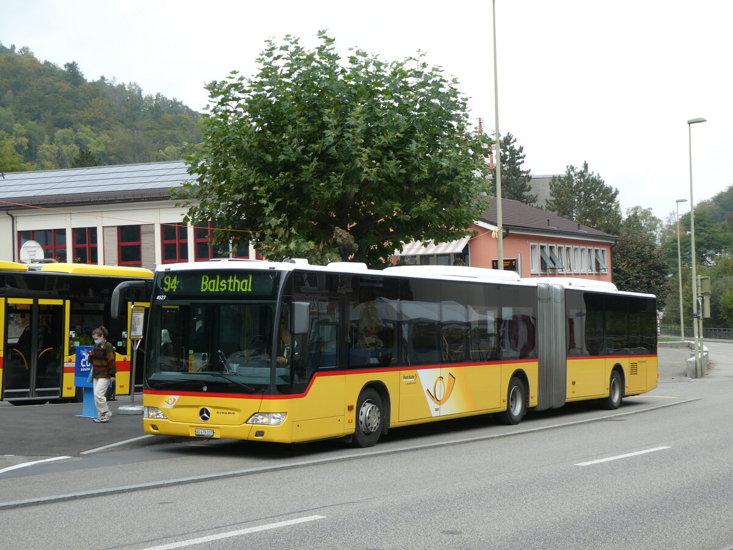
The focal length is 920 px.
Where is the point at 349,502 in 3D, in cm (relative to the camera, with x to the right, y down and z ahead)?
(-18, 229, 927)

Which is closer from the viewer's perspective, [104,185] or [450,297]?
[450,297]

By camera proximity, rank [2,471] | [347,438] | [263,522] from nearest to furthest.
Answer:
[263,522]
[2,471]
[347,438]

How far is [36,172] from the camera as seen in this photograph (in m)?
55.1

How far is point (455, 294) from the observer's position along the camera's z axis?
17047mm

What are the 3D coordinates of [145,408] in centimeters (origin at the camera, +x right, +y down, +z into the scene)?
(-327, 198, 1365)

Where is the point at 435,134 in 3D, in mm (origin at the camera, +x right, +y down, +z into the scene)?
(1605, -3259, 21328)

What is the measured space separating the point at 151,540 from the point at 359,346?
7.25 meters

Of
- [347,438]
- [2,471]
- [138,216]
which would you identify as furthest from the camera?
[138,216]

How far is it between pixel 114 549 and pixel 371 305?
8103 millimetres

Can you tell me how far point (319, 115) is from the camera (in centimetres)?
2059

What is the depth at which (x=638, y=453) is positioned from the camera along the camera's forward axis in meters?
13.6

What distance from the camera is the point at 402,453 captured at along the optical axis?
45.2 feet

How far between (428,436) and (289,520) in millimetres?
8676

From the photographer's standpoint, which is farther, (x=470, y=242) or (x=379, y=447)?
(x=470, y=242)

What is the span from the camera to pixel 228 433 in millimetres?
12891

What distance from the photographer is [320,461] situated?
41.9 feet

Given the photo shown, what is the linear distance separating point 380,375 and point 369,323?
0.88m

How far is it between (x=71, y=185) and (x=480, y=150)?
33658 mm

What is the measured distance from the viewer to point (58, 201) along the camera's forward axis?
4691cm

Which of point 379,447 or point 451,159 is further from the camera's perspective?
point 451,159

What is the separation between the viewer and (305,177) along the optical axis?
20203mm

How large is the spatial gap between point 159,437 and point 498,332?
7.00m
